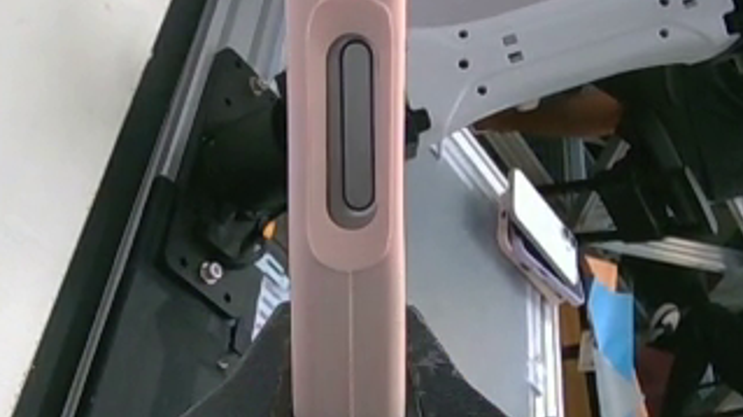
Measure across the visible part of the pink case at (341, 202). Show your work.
Real size ≈ 1.2 cm
Endpoints: (289, 202), (404, 202)
Apparent size = 404 − 289 = 115 px
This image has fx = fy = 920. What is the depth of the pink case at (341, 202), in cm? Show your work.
Distance from the camera = focal length × real size / apparent size = 920 × 1.2 / 115 = 9.6 cm
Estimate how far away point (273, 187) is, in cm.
57.0
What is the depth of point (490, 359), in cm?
88.9
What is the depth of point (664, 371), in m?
3.255
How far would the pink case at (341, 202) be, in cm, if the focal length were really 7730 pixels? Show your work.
Distance from the camera = focal length × real size / apparent size = 7730 × 1.2 / 115 = 80.7 cm
